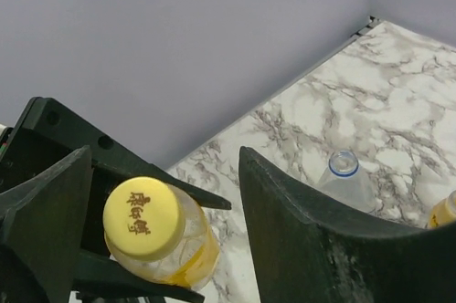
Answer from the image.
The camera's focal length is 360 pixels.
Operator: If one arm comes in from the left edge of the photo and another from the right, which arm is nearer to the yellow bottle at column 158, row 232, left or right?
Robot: Left.
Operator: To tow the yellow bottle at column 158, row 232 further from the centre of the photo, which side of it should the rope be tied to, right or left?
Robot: Left.
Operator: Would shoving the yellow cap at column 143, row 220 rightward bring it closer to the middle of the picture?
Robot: Yes.
